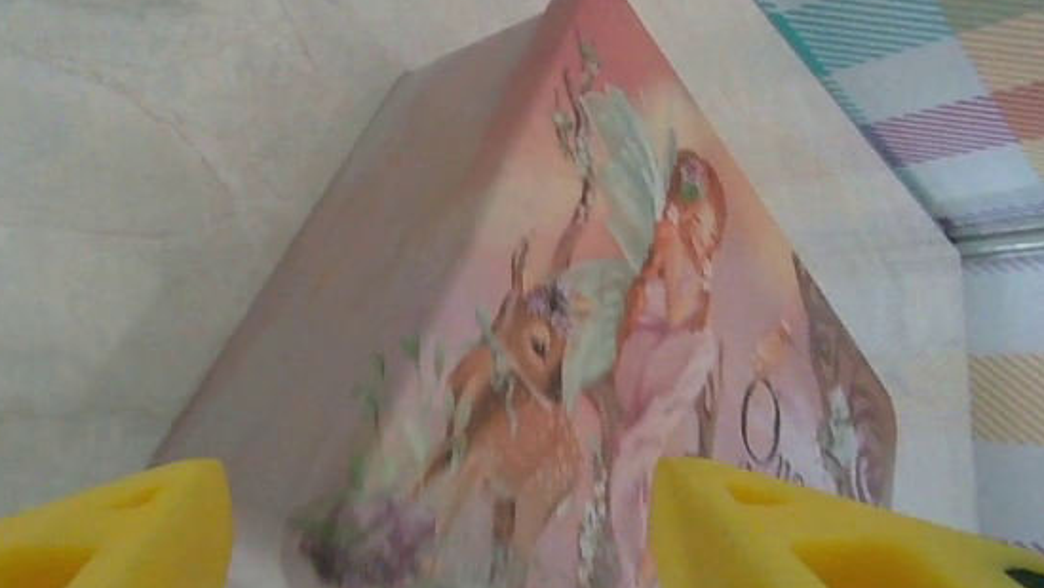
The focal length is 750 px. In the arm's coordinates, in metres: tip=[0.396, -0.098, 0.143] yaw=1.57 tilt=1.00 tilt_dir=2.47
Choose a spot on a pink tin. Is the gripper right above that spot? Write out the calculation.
Pink tin: pixel (464, 235)
Spot straight below the gripper: (82, 460)
Gap right in the picture ≈ 0.043 m
Gap up in the picture ≈ 0.048 m
Picture right, in the arm's axes = (cos(yaw), sin(yaw)) = (cos(1.57), sin(1.57)) = (0.001, 1.000)
Picture up, in the arm's axes = (-sin(yaw), cos(yaw)) = (-1.000, 0.001)
Move = gap right × picture right + gap up × picture up = 0.043 × (0.001, 1.000) + 0.048 × (-1.000, 0.001) = (-0.048, 0.043) m
New position = tip + move = (0.396, -0.098) + (-0.048, 0.043) = (0.348, -0.055) m
Length of the move = √((-0.048)² + 0.043²) = 0.064 m
Lined up (within 0.02 m)? 0.064 ≥ 0.02, so no
